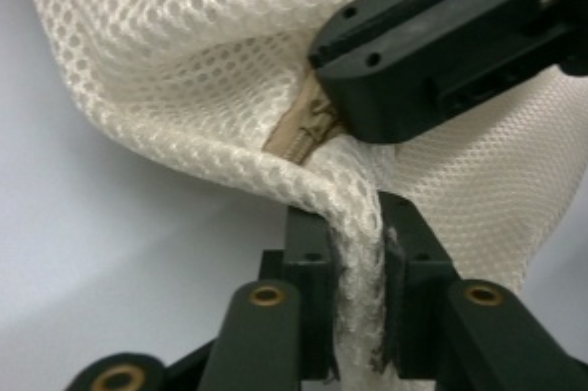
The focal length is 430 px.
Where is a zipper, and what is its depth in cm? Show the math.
Position in the image: (303, 136)
Endpoints: (290, 109), (333, 133)
Size in the image = sqrt((333 - 290)**2 + (133 - 109)**2) = 49 px
Physical size ~ 1.0 cm
Depth = focal length * physical size / size in the image = 430 * 1.0 / 49 = 8.8 cm
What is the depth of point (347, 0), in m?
0.083
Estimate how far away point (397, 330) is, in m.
0.074
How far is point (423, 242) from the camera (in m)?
0.076
